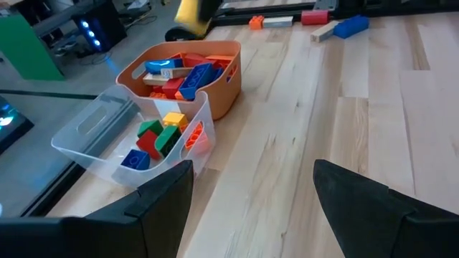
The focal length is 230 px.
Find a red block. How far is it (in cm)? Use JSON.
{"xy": [315, 16], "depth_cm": 55.4}
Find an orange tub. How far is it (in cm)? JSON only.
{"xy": [218, 84], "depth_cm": 35.2}
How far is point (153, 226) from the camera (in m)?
0.066
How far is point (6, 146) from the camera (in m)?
2.187
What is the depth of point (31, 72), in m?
3.209
